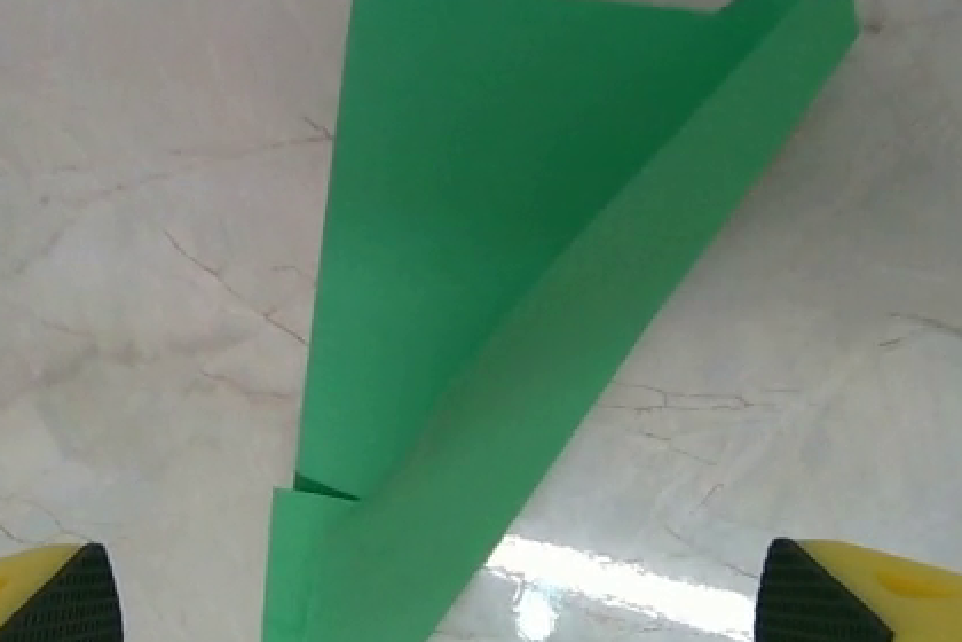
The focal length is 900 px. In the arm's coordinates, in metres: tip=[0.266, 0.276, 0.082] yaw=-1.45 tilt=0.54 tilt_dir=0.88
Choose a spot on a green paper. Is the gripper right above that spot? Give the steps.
Green paper: at (548, 152)
Where the gripper would land: (591, 414)
Gap right in the picture: about -0.007 m
Gap up in the picture: about 0.047 m
Picture right, in the arm's axes = (cos(yaw), sin(yaw)) = (cos(-1.45), sin(-1.45)) = (0.121, -0.993)
Picture up, in the arm's axes = (-sin(yaw), cos(yaw)) = (0.993, 0.121)
Move = gap right * picture right + gap up * picture up = -0.007 * (0.121, -0.993) + 0.047 * (0.993, 0.121) = (0.046, 0.013) m
New position = tip + move = (0.266, 0.276) + (0.046, 0.013) = (0.312, 0.289) m
Length of the move = sqrt(0.046^2 + 0.013^2) = 0.048 m
Lined up (within 0.02 m)? 0.048 >= 0.02, so no
